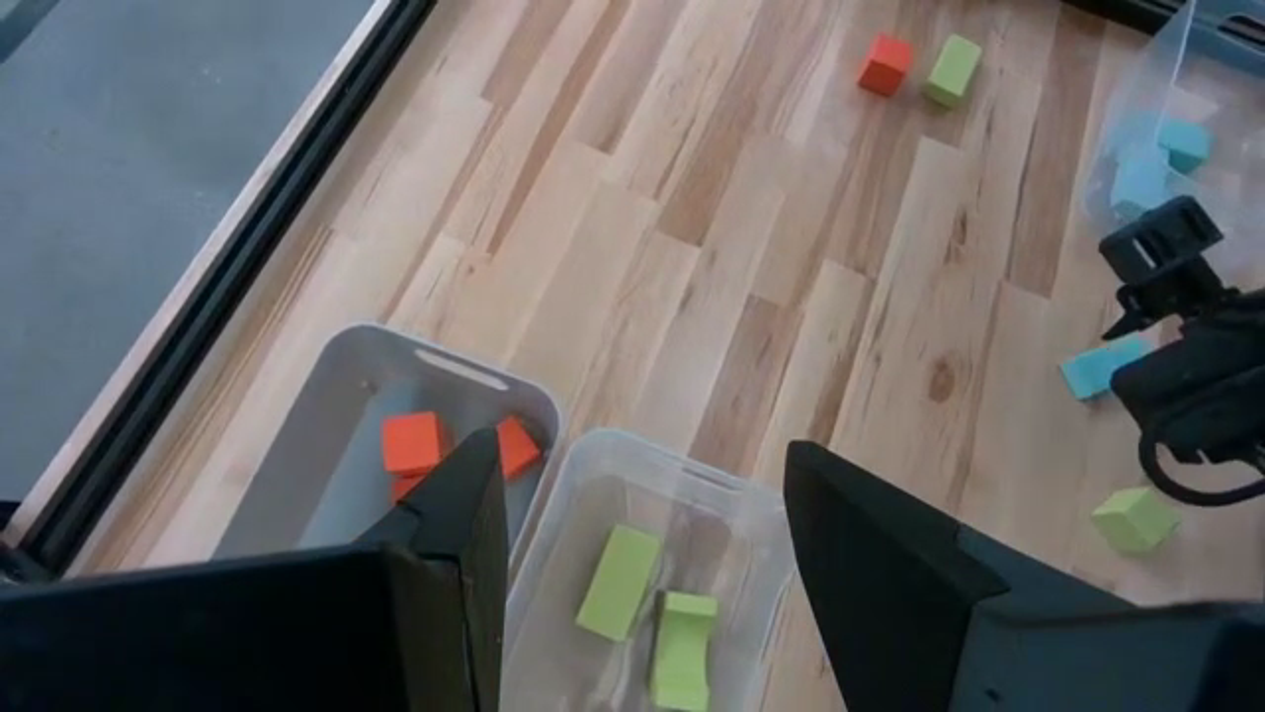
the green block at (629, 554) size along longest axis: 6.2cm.
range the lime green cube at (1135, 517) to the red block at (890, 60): 38.0cm.
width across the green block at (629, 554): 3.0cm.
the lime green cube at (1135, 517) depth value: 41.7cm.
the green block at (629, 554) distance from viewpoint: 38.6cm.
